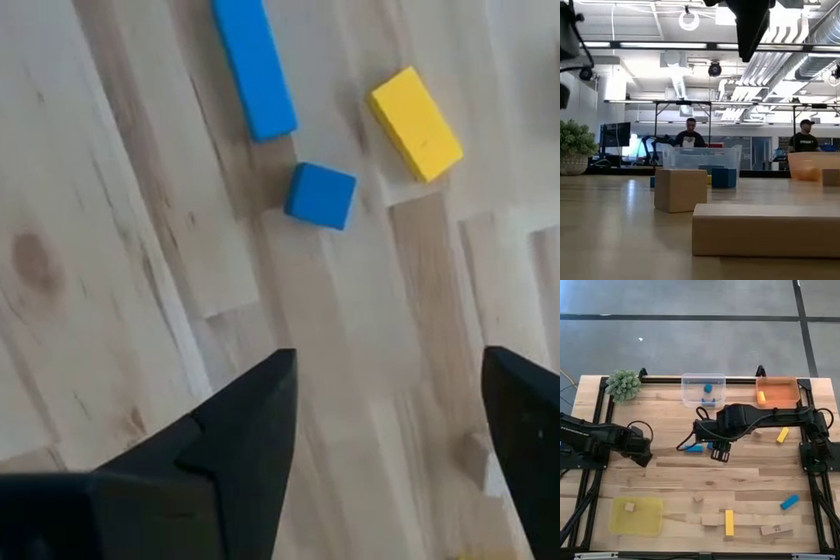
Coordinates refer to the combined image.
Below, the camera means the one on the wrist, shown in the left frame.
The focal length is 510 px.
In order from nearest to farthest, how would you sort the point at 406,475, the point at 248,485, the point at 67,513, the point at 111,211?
the point at 67,513, the point at 248,485, the point at 111,211, the point at 406,475

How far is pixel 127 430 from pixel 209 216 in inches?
5.26

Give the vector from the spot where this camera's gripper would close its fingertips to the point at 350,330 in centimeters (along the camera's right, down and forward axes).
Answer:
(1.9, 1.3, 20.8)

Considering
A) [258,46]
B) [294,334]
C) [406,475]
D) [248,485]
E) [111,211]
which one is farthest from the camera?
[406,475]

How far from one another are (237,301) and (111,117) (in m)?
0.12

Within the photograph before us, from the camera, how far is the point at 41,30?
27.0 centimetres

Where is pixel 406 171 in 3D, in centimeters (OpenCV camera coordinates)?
(7.8, -6.6, 30.1)

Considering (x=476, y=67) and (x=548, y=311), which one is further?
(x=548, y=311)

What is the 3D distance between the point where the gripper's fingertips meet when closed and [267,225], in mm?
201

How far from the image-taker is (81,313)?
0.29 meters

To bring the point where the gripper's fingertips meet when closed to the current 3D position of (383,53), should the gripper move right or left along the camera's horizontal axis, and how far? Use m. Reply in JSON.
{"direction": "right", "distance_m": 0.035}

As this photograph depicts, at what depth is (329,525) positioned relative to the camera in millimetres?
335

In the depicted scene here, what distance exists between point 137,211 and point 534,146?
24.6 cm

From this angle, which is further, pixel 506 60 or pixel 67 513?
pixel 506 60

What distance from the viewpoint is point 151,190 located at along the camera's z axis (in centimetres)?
28.8

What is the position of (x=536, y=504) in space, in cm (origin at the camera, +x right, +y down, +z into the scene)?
(4.2, 3.7, 7.7)

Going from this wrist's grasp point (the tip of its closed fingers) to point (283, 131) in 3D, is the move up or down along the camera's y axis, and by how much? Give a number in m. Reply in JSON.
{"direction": "up", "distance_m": 0.100}

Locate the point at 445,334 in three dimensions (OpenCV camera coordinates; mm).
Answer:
(109, 35, 322)

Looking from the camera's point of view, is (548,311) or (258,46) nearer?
(258,46)

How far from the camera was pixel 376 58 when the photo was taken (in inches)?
11.35

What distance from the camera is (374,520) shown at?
0.34 m

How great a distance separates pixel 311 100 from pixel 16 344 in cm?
21.1

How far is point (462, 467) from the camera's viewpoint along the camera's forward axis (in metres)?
0.34

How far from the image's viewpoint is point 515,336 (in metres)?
0.33

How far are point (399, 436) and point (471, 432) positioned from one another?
5.3 cm

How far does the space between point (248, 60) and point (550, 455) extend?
0.815ft

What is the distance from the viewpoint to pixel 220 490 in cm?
6.2
